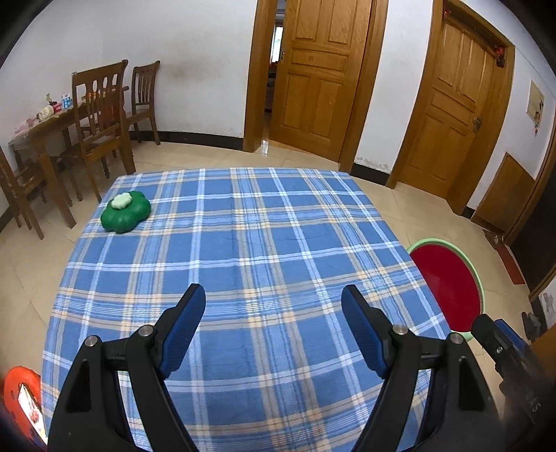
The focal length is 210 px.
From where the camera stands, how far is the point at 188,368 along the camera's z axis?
0.17m

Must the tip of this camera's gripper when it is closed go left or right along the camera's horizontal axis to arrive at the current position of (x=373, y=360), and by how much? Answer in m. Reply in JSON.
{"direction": "right", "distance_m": 0.038}

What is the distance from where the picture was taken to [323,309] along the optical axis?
9.23 inches

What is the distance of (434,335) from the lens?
0.670 ft

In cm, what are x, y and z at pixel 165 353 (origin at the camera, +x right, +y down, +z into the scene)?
(-4.0, 4.5, 6.0)

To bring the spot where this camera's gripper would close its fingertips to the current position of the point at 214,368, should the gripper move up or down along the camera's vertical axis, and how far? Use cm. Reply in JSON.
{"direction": "down", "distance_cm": 10.1}

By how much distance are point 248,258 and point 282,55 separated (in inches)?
82.70

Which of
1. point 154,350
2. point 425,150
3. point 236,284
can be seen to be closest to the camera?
point 154,350

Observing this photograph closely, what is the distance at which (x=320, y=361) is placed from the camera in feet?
0.62

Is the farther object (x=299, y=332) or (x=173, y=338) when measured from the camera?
(x=299, y=332)

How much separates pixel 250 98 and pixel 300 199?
1.56m

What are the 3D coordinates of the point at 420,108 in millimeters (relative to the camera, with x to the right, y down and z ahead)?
(1167, -978, 1217)

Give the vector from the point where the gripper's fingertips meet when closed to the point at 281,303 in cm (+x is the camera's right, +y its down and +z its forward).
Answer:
(0.8, 5.0, 10.7)

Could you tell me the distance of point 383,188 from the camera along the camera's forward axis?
1.69 metres

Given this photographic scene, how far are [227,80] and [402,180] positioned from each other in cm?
189.2

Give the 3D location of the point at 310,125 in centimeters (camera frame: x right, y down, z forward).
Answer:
(33.3, -99.8, 185.4)

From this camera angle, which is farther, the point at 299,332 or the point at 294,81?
the point at 294,81

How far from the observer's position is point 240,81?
1.45m

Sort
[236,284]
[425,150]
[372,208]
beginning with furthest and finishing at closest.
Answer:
[425,150] > [372,208] > [236,284]

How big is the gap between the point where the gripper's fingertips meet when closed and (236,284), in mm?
131

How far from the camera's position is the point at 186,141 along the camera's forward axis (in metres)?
1.93

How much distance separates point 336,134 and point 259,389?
2.00 m

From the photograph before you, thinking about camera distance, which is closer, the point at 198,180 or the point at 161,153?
the point at 198,180

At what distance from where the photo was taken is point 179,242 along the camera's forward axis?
11.24 inches

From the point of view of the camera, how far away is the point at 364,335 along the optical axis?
79 millimetres

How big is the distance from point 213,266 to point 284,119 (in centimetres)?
203.9

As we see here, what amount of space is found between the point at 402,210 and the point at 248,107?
153.2cm
